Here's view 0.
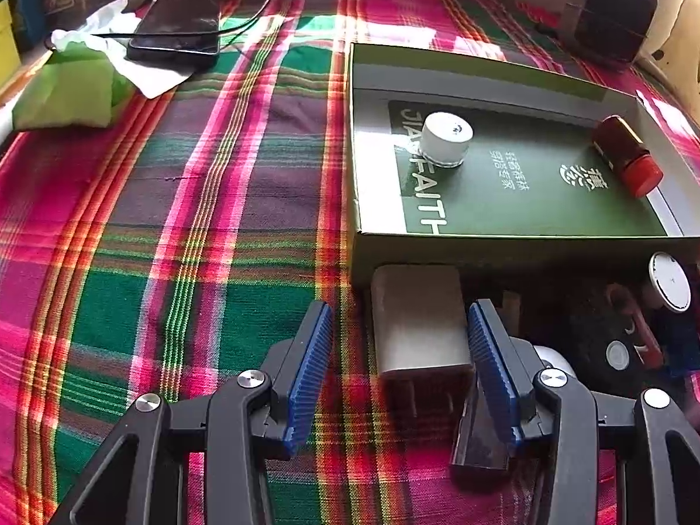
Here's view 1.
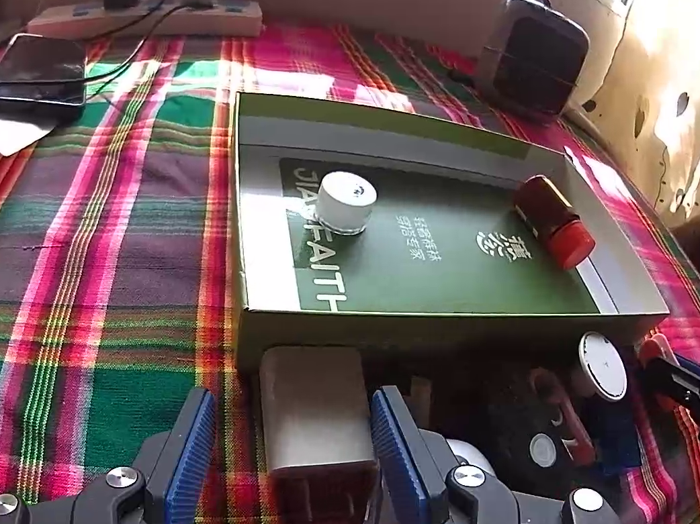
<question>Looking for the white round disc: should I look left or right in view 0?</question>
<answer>Right.</answer>
